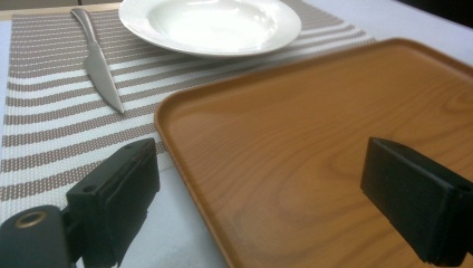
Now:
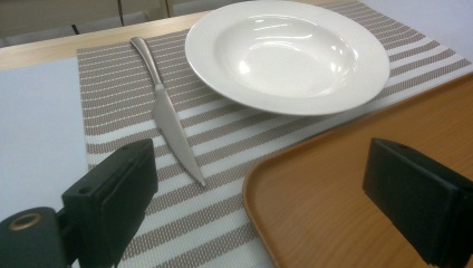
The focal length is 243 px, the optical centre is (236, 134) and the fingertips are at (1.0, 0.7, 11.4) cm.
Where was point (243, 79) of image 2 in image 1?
[175, 41]
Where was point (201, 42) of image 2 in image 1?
[137, 6]
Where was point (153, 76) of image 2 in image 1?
[89, 37]
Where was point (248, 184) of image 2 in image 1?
[160, 111]
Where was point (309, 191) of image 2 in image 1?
[220, 118]
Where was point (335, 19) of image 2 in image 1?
out of view
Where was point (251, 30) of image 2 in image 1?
[186, 5]
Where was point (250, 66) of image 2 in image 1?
[182, 31]
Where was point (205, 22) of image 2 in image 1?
out of view
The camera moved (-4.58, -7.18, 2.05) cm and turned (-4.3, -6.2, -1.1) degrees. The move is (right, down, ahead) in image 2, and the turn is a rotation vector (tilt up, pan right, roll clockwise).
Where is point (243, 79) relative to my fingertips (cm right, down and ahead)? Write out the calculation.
Same point in image 1: (175, 41)
Lens distortion: small
Corrected for the turn = (175, 41) rotated by (4.3, 6.2, 1.1) degrees = (203, 21)
Shift in y = 21 − 79 = -58 px
Pixels from centre = 21 − 134 = -113 px
Depth = (focal length × move down − pixels from centre × move ahead) / shift = (243 × (-7.18) − (-113) × 2.05) / (-58) = (-1744.74 − (-231.65)) / (-58) = -1513.09 / (-58) = 26.1 cm
Right of the camera = (x − centre x) × depth / focal length = (243 − 236) × 26.1 / 243 = 0.8 cm
Down from the camera = (y − centre y) × depth / focal length = (79 − 134) × 26.1 / 243 = -5.9 cm
Offset = (right, down, depth) − fingertips = (0.8, -5.9, 26.1) − (1.0, 0.7, 11.4) = (-0.2, -6.6, 14.7) cm
Between the fingers? no
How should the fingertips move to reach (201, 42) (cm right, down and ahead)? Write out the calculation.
Same point in image 1: (137, 6)
Lens distortion: small
Corrected for the turn = (137, 6) rotated by (4.3, 6.2, 1.1) degrees = (166, -15)
Shift in y = -15 − 42 = -57 px
Pixels from centre = -15 − 134 = -149 px
Depth = (focal length × move down − pixels from centre × move ahead) / shift = (243 × (-7.18) − (-149) × 2.05) / (-57) = (-1744.74 − (-305.45)) / (-57) = -1439.29 / (-57) = 25.3 cm
Right of the camera = (x − centre x) × depth / focal length = (201 − 236) × 25.3 / 243 = -3.6 cm
Down from the camera = (y − centre y) × depth / focal length = (42 − 134) × 25.3 / 243 = -9.6 cm
Offset = (right, down, depth) − fingertips = (-3.6, -9.6, 25.3) − (1.0, 0.7, 11.4) = (-4.6, -10.3, 13.9) cm
Between the fingers? no
